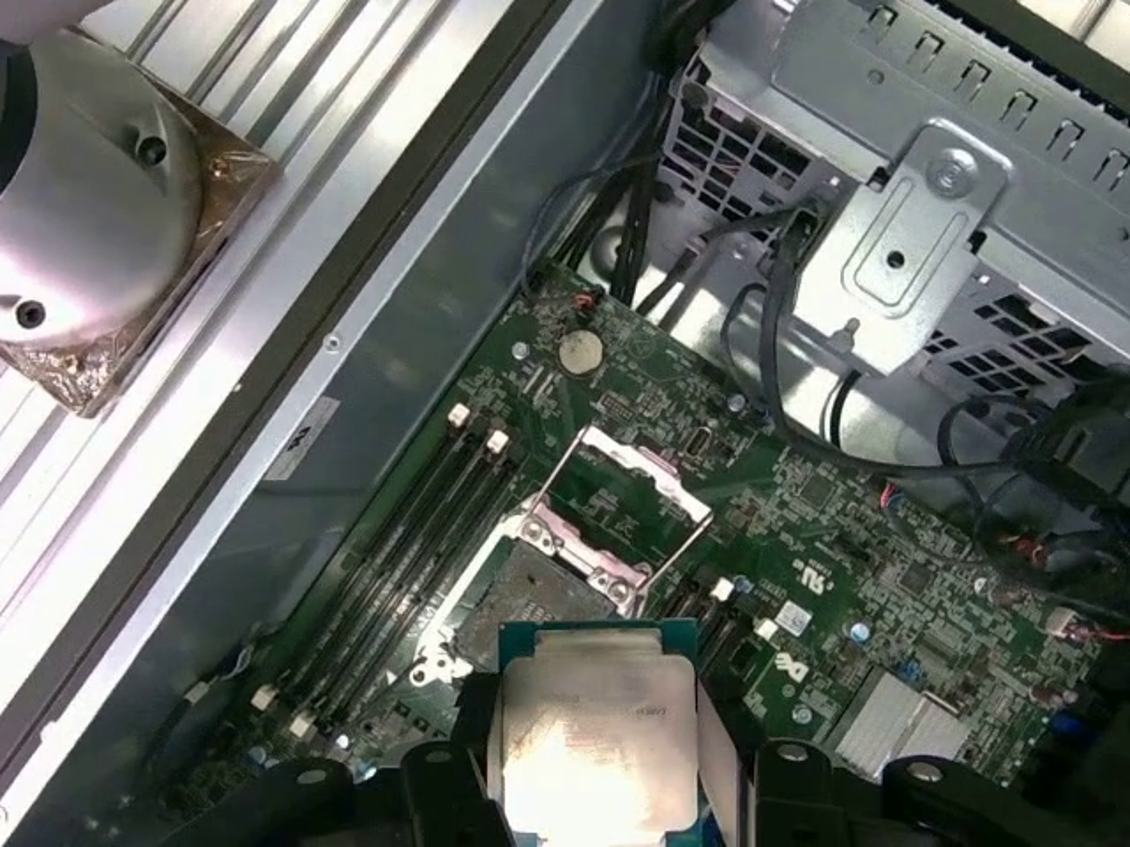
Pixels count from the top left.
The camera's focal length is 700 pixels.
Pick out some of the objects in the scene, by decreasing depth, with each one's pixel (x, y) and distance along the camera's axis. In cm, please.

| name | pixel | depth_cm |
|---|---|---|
| black cable bundle | [571, 251] | 34.0 |
| black cable bundle | [631, 260] | 33.2 |
| black cable bundle | [846, 387] | 31.9 |
| green motherboard | [791, 570] | 31.2 |
| black cable bundle | [760, 221] | 30.5 |
| black cable bundle | [945, 429] | 30.3 |
| black cable bundle | [613, 170] | 30.2 |
| silver heatsink | [888, 720] | 29.7 |
| black cable bundle | [156, 775] | 27.0 |
| black cable bundle | [781, 292] | 24.9 |

